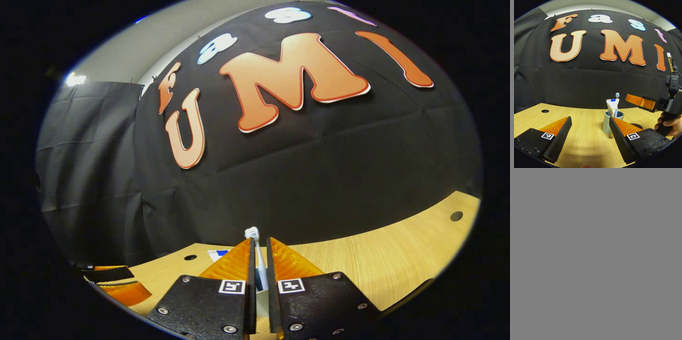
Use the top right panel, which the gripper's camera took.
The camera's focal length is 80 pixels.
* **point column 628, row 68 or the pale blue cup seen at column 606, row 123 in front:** the pale blue cup seen at column 606, row 123
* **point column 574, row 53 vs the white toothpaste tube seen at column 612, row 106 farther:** point column 574, row 53
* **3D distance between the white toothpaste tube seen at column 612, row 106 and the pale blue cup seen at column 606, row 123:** 10.6cm
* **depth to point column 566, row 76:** 51.5cm
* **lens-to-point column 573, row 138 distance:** 22.1cm
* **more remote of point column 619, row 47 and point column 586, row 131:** point column 619, row 47
